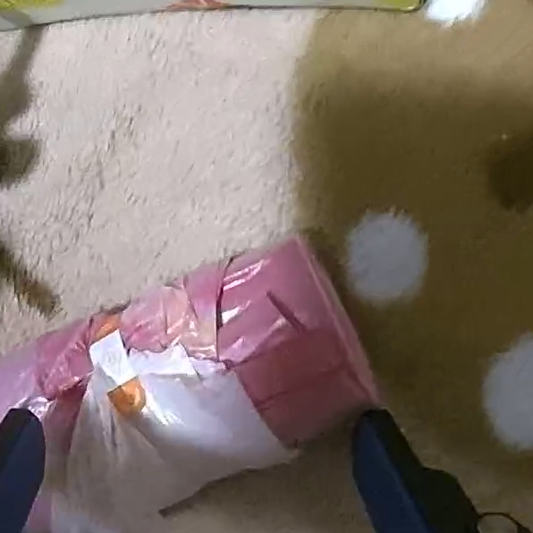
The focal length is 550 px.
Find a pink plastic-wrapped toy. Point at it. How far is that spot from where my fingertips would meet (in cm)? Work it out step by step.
Where the fingertips would meet: at (203, 428), depth ≈ 12.9 cm
Pink plastic-wrapped toy: at (188, 386), depth ≈ 11.1 cm
Forward = object depth - fingertip depth = 11.1 - 12.9 = -1.8 cm
Right of the fingertips ≈ -0.3 cm
Down from the fingertips ≈ -1.4 cm
Straight-line distance = √(forward² + right² + down²) = √((-1.8)² + (-0.3)² + (-1.4)²) = 2.3 cm
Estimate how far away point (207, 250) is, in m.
0.140
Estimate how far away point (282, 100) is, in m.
0.136
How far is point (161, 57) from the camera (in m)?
0.150
